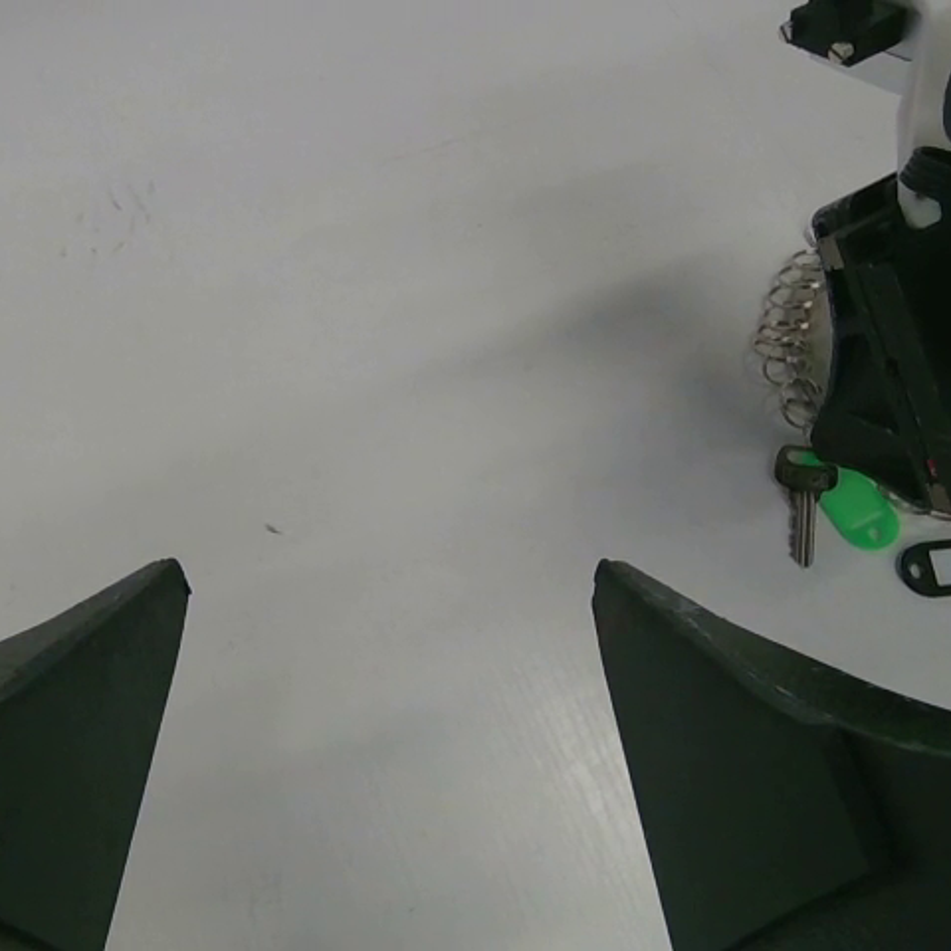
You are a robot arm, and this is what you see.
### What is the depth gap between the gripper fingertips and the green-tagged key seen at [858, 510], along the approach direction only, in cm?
approximately 10.4 cm

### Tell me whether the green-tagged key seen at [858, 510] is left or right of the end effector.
right

